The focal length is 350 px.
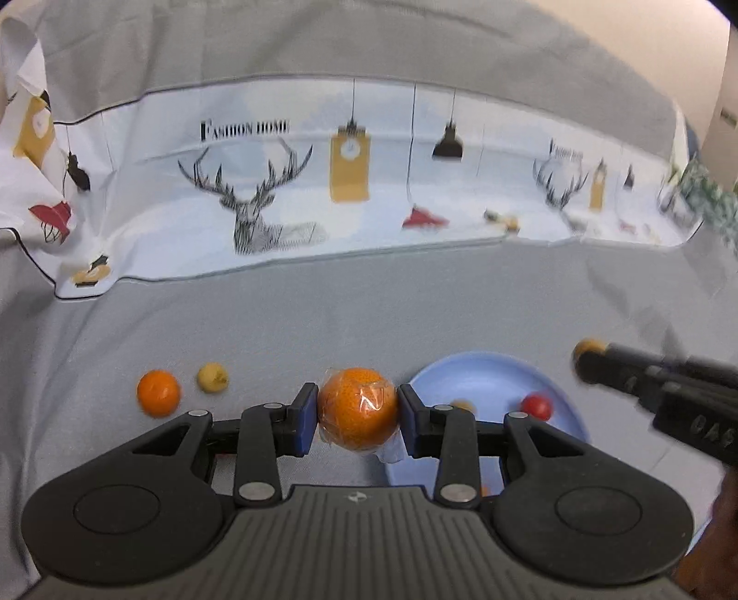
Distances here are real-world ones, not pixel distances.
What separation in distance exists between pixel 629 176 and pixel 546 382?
31.24 inches

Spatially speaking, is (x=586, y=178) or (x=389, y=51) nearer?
(x=389, y=51)

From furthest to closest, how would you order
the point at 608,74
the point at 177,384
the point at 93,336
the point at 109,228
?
the point at 608,74, the point at 109,228, the point at 93,336, the point at 177,384

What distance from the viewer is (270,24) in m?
0.328

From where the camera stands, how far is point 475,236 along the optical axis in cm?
49.7

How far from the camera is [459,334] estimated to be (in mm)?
363

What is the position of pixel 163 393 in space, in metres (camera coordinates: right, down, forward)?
(-0.159, 0.068, 0.239)

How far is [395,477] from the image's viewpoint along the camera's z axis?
0.802ft

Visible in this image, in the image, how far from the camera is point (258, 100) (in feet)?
1.280

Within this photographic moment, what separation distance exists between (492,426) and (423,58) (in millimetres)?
532

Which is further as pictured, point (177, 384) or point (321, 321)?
point (321, 321)

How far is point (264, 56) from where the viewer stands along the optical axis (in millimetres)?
354

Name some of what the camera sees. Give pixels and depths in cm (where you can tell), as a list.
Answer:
- grey cloth (323, 323): 34.9 cm
- small yellow fruit (462, 405)
- pale yellow fruit (212, 377): 26.5 cm
- light blue plate (489, 374): 31.5 cm
- red fruit (536, 406)

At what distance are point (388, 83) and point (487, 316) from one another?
364 millimetres

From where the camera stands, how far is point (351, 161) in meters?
0.489

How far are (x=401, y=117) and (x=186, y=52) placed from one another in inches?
13.08

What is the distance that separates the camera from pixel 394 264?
0.428 meters

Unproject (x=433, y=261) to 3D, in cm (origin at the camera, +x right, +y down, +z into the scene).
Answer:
(9.6, -6.3, 44.4)
